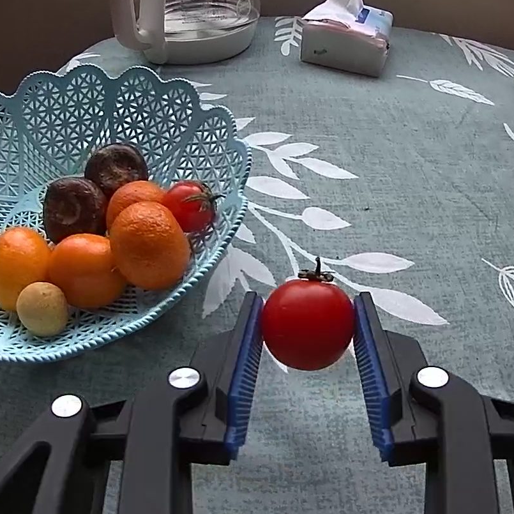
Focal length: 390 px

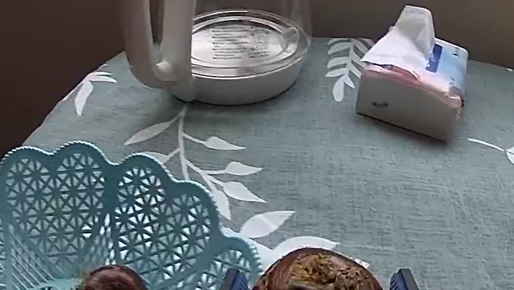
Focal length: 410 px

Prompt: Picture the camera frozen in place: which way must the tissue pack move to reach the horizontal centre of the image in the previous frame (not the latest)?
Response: Left

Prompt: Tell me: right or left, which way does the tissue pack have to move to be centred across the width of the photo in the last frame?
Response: Left

